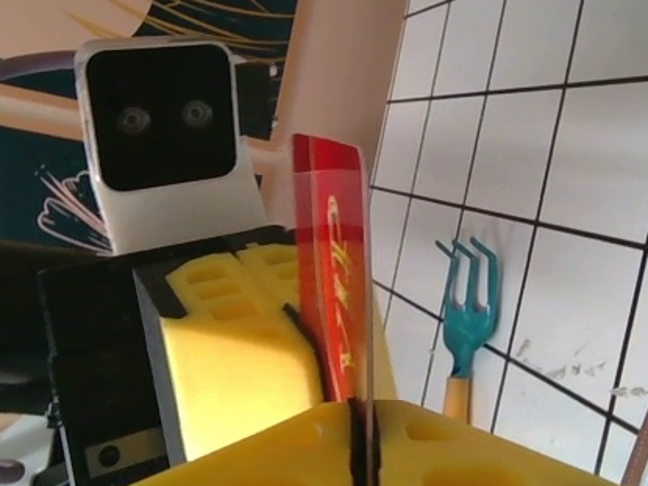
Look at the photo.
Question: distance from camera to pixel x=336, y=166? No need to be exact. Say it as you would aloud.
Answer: Ninety-eight millimetres

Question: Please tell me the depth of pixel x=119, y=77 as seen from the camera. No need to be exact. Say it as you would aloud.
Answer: One hundred seventy-two millimetres

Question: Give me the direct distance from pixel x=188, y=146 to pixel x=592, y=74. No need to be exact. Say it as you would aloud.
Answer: Three hundred twenty-one millimetres

